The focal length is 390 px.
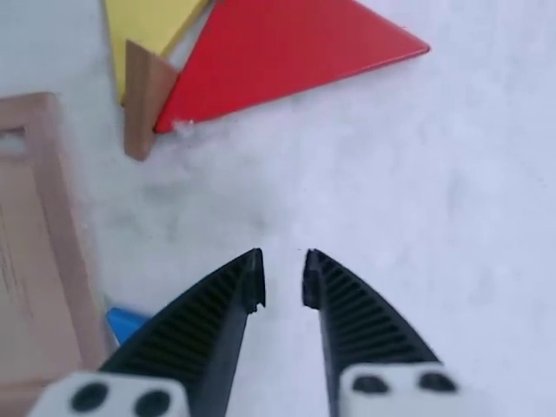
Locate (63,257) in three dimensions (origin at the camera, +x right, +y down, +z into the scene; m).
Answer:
(-0.079, 0.021, 0.149)

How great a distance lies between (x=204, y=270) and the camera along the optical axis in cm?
15.6

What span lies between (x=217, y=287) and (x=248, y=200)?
1.91 inches

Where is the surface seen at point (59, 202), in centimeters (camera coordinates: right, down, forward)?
(-7.7, 0.0, 14.3)

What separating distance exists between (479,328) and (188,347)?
0.125 meters

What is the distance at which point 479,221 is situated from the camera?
0.151 metres

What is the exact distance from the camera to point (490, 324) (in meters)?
0.159

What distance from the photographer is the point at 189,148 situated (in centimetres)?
14.8

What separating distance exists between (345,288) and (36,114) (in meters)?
0.118

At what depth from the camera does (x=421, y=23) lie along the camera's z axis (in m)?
0.139

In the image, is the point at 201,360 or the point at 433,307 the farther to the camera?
the point at 433,307

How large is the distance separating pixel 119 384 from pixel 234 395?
10.4 centimetres

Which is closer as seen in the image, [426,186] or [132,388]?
[132,388]

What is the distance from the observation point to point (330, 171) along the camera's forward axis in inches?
5.85

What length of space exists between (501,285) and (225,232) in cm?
11.0

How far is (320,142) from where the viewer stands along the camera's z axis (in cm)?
14.7

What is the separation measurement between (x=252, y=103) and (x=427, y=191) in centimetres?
7.3

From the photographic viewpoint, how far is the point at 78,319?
15.8 cm

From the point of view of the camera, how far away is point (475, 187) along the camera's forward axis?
0.489 feet

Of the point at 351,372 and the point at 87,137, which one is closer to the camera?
the point at 351,372

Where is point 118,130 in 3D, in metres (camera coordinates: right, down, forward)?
(-0.057, -0.027, 0.147)
